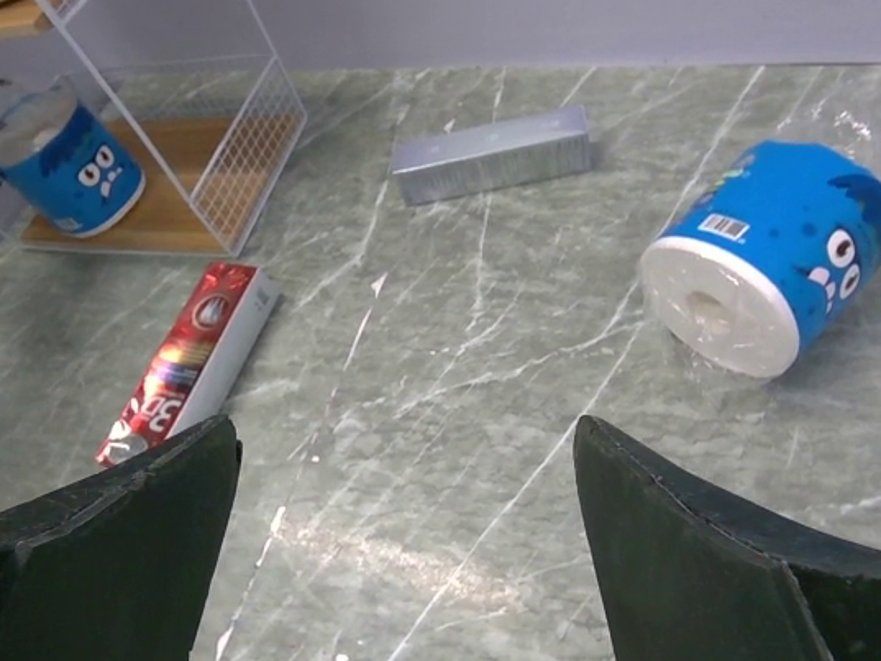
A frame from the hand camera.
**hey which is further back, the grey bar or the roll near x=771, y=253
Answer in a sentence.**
The farther one is the grey bar.

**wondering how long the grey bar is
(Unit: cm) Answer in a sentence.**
I'd say 16.6 cm.

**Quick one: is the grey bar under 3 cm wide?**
Nope.

